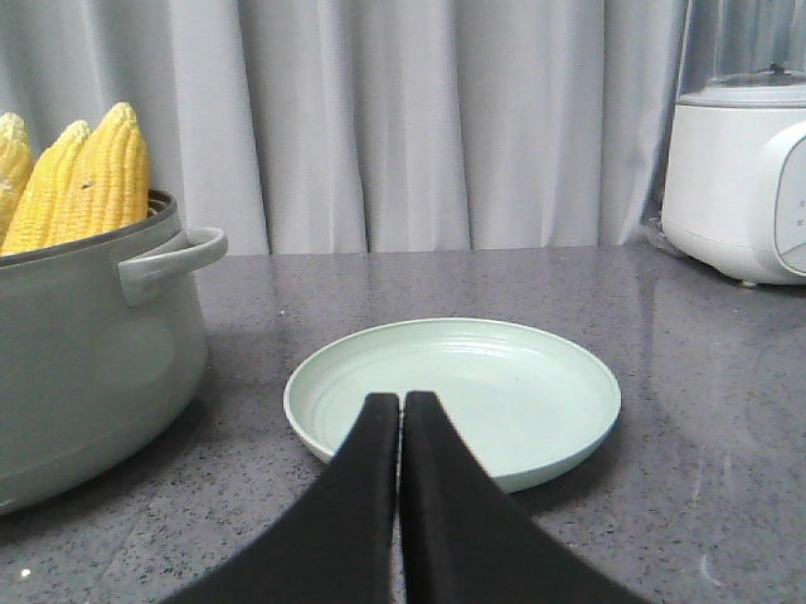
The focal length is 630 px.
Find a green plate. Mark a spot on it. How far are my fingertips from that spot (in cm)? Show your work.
Where the fingertips would meet: pixel (405, 437), depth: about 12.0 cm
Green plate: pixel (504, 379), depth: about 41.6 cm
Ahead = object depth - fingertip depth = 41.6 - 12.0 = 29.6 cm
Right of the fingertips: about 6.6 cm
Down from the fingertips: about 3.5 cm
Distance = sqrt(ahead^2 + right^2 + down^2) = sqrt(29.6^2 + 6.6^2 + 3.5^2) = 30.5 cm
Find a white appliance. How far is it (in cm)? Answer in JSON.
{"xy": [736, 176], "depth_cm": 55.9}
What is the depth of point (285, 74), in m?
0.724
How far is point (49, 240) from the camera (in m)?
0.386
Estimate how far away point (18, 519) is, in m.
0.316
